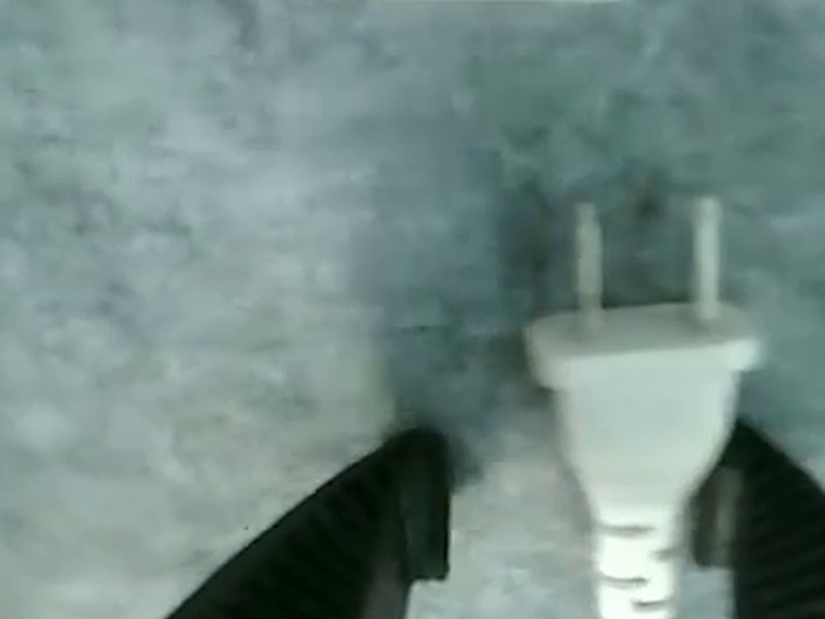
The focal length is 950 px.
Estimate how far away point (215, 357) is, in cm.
10.7
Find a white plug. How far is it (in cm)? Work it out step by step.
Position in the image: (639, 376)
Endpoints: (561, 432), (737, 384)
Apparent span = √((737 − 561)² + (432 − 384)²) = 182 px
Real span ≈ 2.1 cm
Distance = focal length × real span / apparent span = 950 × 2.1 / 182 = 11.0 cm
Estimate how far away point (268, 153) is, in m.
0.098
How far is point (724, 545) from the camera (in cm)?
11.2
